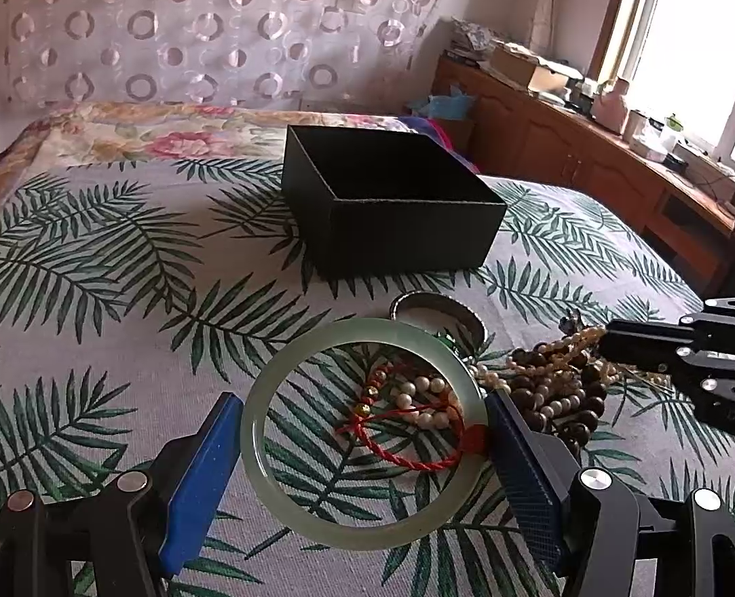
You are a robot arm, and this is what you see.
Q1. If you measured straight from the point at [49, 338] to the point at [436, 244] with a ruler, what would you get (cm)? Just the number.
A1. 24.4

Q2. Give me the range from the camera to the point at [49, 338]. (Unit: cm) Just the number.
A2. 17.7

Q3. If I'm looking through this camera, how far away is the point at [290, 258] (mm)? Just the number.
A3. 272

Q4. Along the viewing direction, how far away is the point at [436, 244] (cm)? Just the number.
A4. 27.3

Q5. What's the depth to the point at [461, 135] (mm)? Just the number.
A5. 1920

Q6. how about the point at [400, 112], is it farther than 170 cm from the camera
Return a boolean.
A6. true

